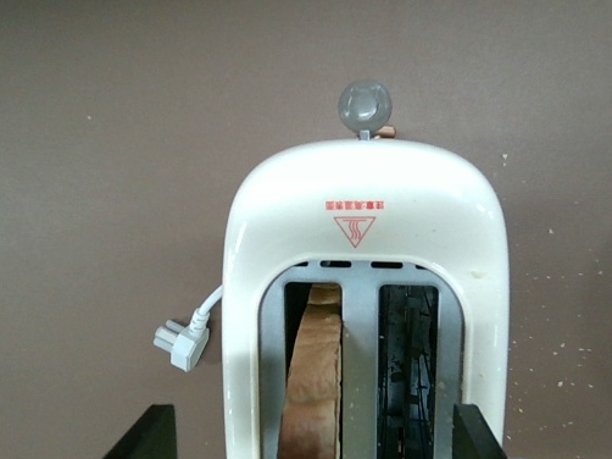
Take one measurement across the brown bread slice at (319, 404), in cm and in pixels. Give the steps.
Physical span ~ 1.9 cm
Endpoints: (284, 404), (340, 405)
Span in pixels = sqrt((340 - 284)**2 + (405 - 404)**2) = 56 px
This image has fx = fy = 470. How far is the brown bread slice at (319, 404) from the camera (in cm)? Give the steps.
Depth = focal length * physical span / span in pixels = 470 * 1.9 / 56 = 15.9 cm
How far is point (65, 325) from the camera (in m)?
0.40
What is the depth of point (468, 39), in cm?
33.6
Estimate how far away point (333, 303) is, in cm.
22.3
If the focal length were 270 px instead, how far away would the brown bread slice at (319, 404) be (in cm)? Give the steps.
Depth = focal length * physical span / span in pixels = 270 * 1.9 / 56 = 9.2 cm
